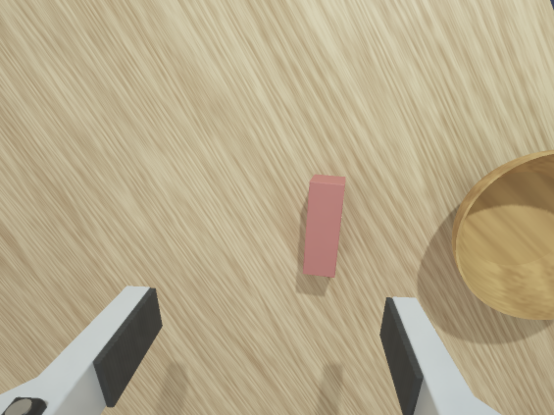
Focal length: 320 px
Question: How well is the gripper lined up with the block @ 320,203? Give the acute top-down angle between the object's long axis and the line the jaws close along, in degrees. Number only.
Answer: 88

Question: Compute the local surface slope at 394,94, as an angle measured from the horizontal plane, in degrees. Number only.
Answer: 0

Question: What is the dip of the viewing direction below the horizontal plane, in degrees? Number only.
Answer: 71

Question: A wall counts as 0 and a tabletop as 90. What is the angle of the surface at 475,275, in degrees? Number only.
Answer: 23

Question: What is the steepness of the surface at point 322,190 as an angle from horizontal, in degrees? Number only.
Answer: 0

